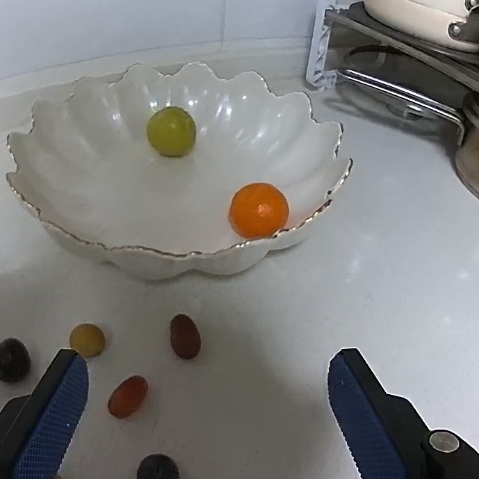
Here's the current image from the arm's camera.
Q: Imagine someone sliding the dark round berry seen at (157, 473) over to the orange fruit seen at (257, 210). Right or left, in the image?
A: right
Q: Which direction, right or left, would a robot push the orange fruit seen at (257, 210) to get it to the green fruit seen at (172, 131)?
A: left
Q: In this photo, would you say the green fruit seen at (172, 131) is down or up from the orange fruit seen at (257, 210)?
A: up
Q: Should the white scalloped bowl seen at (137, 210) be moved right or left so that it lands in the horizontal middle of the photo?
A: right
